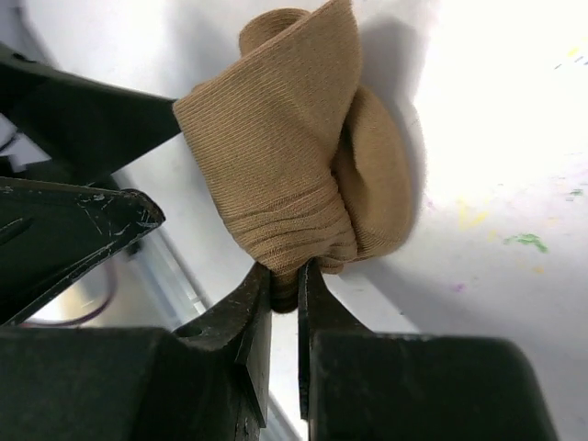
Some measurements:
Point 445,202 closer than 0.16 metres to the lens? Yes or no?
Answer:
Yes.
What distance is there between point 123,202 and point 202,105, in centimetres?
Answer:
That's roughly 3.8 centimetres.
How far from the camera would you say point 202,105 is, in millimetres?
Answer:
About 107 millimetres.
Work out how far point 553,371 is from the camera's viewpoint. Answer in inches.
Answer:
About 4.3 inches from the camera.
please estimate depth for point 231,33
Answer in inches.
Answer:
Estimated at 6.8 inches.
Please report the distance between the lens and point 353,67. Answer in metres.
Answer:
It's about 0.108 metres away.
